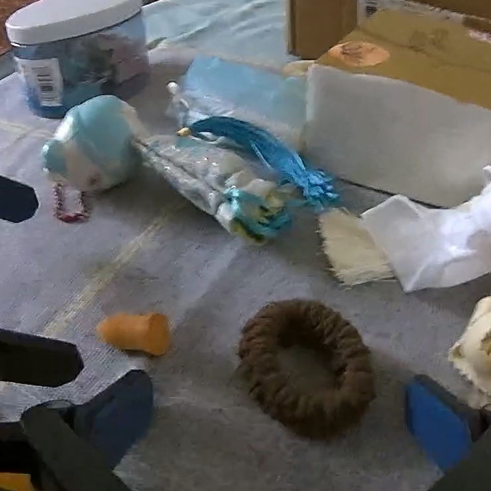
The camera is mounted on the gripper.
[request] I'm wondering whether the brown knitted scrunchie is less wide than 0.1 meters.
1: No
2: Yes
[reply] 2: Yes
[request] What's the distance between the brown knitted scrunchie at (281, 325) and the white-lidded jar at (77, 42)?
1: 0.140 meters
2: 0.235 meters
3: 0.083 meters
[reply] 2: 0.235 meters
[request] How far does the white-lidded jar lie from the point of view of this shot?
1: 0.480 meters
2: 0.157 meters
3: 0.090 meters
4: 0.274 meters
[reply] 4: 0.274 meters
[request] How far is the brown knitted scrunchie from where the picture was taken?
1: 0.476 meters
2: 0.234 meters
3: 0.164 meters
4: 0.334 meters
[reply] 3: 0.164 meters
